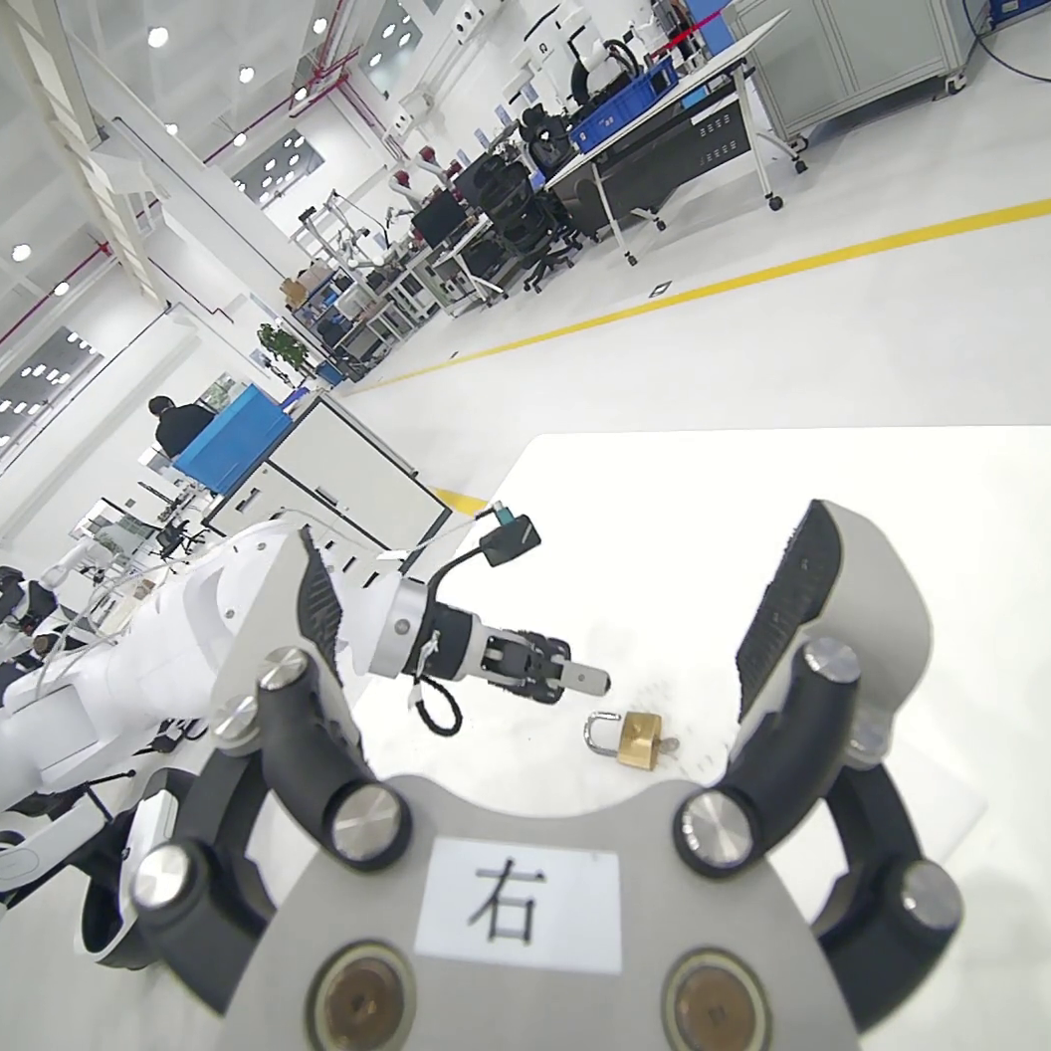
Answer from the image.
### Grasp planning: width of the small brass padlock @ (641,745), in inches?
Around 1.8 in

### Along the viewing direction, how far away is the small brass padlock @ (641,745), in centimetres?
Around 40.4 cm

